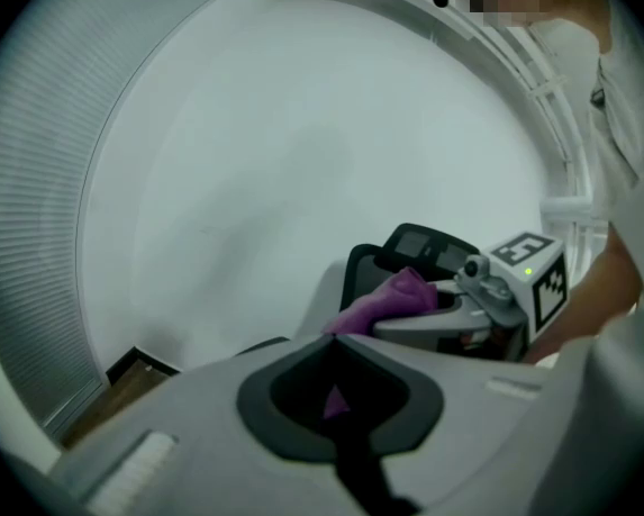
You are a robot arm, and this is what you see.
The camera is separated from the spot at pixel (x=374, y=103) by 25 inches.
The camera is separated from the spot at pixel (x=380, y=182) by 28 inches.
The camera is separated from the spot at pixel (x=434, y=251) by 20 inches.
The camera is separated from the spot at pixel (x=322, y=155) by 25 inches.
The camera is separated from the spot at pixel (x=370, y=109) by 26 inches.
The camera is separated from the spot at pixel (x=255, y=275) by 26 inches.
